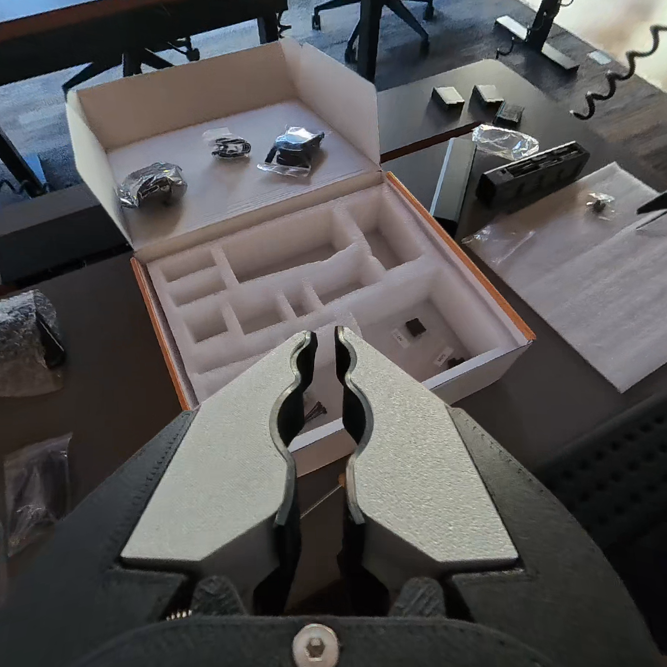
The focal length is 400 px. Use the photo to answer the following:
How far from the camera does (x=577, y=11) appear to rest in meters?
2.50

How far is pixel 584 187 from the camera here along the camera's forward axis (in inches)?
25.49

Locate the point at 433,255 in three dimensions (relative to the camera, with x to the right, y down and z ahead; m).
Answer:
(0.114, -0.087, 0.478)

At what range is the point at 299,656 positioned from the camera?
47 mm

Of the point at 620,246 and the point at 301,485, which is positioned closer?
the point at 301,485

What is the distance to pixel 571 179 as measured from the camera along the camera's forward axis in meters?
0.66

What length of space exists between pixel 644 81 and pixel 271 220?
98.98 inches

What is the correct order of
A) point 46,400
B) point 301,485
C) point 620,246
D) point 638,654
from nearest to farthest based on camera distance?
point 638,654 < point 301,485 < point 46,400 < point 620,246

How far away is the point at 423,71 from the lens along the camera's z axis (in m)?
2.17

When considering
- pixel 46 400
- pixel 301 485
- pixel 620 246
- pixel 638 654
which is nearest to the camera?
pixel 638 654

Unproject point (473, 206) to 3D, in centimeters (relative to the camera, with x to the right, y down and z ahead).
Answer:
(20.7, -18.6, 62.7)

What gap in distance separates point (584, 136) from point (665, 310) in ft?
1.18

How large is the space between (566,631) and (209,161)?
629 millimetres

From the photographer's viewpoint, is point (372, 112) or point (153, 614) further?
point (372, 112)

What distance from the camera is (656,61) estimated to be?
222.6 cm

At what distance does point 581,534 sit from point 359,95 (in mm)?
577

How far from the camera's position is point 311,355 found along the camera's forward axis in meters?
0.13

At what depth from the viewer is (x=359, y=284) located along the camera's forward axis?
50.1cm

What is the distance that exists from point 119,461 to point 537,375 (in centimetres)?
47.6

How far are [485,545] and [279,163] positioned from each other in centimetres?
55.2

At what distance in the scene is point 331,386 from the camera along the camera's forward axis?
45.4 centimetres

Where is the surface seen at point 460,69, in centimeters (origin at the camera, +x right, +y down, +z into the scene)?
(24.4, -50.3, 83.6)

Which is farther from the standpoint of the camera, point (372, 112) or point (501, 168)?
point (501, 168)
